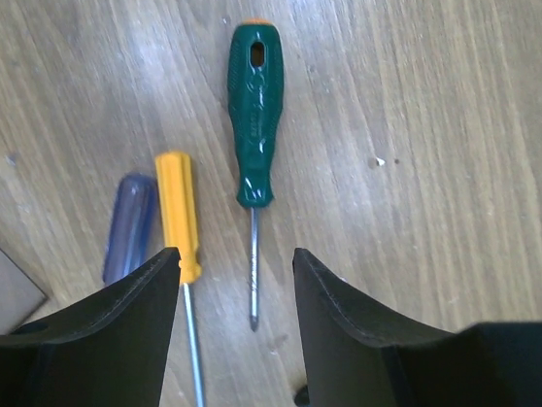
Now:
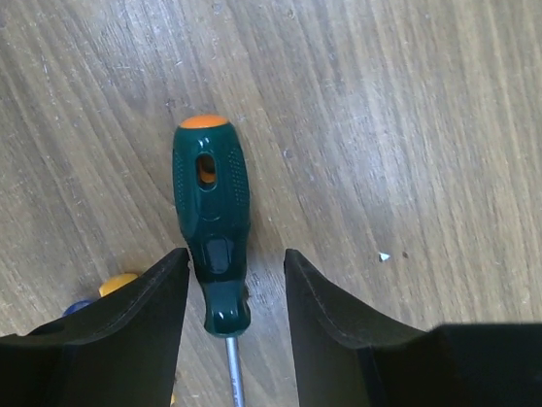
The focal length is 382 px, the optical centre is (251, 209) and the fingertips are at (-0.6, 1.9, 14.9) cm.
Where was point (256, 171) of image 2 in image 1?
[287, 79]
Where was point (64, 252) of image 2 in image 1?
[126, 133]
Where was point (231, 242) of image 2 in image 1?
[268, 119]
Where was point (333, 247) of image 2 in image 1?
[341, 150]
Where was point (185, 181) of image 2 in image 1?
[239, 62]
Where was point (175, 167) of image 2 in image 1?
[232, 54]
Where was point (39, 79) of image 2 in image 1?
out of view
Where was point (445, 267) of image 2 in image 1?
[427, 176]
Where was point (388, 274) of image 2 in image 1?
[382, 177]
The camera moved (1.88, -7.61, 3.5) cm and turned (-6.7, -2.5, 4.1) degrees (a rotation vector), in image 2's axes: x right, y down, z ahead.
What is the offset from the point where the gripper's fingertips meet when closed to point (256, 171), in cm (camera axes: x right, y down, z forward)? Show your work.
In image 1: (287, 79)
Lens distortion: small
Corrected for the turn = (287, 79) rotated by (6.7, 2.5, -4.1) degrees = (295, 23)
Parallax in y = 23 - 171 = -148 px
Pixels from centre = 23 - 209 = -186 px
Depth = (focal length × move down - pixels from centre × move ahead) / parallax = (382 × (-7.61) - (-186) × 3.5) / (-148) = (-2907.02 - (-651)) / (-148) = -2256.02 / (-148) = 15.2 cm
Right of the camera = (x - centre x) × depth / focal length = (256 - 251) × 15.2 / 382 = 0.2 cm
Down from the camera = (y - centre y) × depth / focal length = (171 - 209) × 15.2 / 382 = -1.5 cm
From the fingertips = (right, down, depth) - fingertips = (0.2, -1.5, 15.2) - (-0.6, 1.9, 14.9) = (0.8, -3.4, 0.3) cm
If I closed now, would that point be between the fingertips? no
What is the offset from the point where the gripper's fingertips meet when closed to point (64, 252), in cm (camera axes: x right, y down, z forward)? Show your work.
In image 1: (126, 133)
Lens distortion: small
Corrected for the turn = (126, 133) rotated by (6.7, 2.5, -4.1) degrees = (134, 95)
Parallax in y = 95 - 252 = -157 px
Pixels from centre = 95 - 209 = -114 px
Depth = (focal length × move down - pixels from centre × move ahead) / parallax = (382 × (-7.61) - (-114) × 3.5) / (-157) = (-2907.02 - (-399)) / (-157) = -2508.02 / (-157) = 16.0 cm
Right of the camera = (x - centre x) × depth / focal length = (64 - 251) × 16.0 / 382 = -7.8 cm
Down from the camera = (y - centre y) × depth / focal length = (252 - 209) × 16.0 / 382 = 1.8 cm
From the fingertips = (right, down, depth) - fingertips = (-7.8, 1.8, 16.0) - (-0.6, 1.9, 14.9) = (-7.2, -0.1, 1.1) cm
If I closed now, would that point be between the fingertips? no
